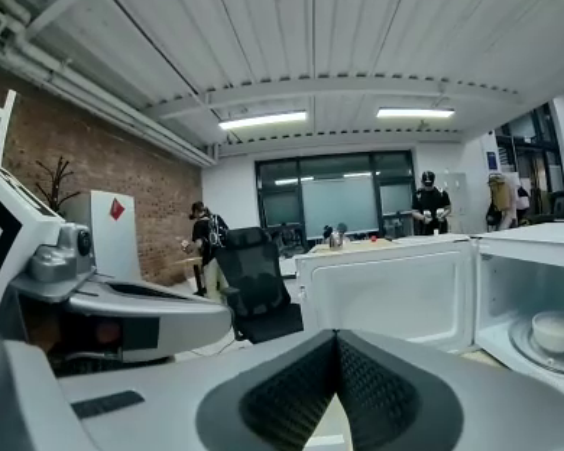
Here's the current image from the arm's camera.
Question: I'd like the distance from the camera to the spot at (230, 71).
Answer: The spot at (230, 71) sits about 2.28 m away.

Question: Okay, the spot at (423, 45) versus the spot at (237, 88): which one's closer to the camera?
Answer: The spot at (423, 45) is in front.

Question: Find the depth of the spot at (177, 217).
Answer: The depth is 3.83 m.

Question: How far into the scene is the spot at (405, 39), counting from the camera?
Answer: Close to 1.57 m.

Question: I want to know how far the spot at (288, 153) is from the camera.
Answer: Estimated at 4.26 m.

